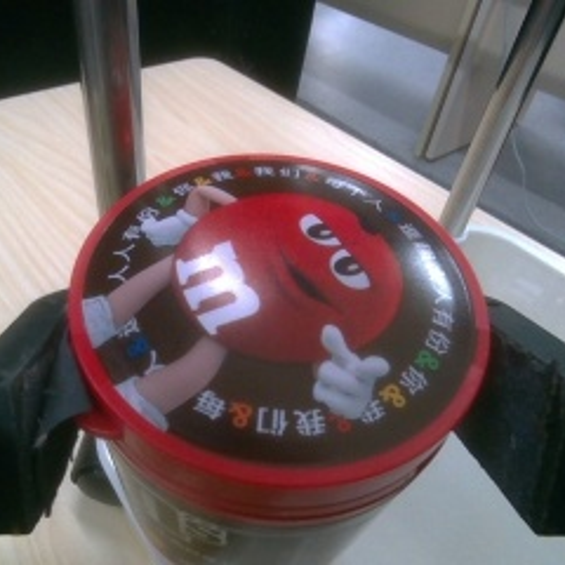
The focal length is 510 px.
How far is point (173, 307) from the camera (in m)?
0.08
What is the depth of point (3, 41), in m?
0.77
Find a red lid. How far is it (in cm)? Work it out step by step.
Location: (278, 316)
Edges: (71, 337), (488, 337)
Apparent span = 488 - 71 = 417 px
Real span ≈ 6.2 cm
Depth = focal length × real span / apparent span = 510 × 6.2 / 417 = 7.6 cm
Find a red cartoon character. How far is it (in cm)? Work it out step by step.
Location: (281, 276)
Edges: (86, 311), (398, 296)
Apparent span = √((398 - 86)² + (311 - 296)²) = 312 px
Real span ≈ 4.8 cm
Depth = focal length × real span / apparent span = 510 × 4.8 / 312 = 7.8 cm
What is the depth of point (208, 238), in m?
0.09
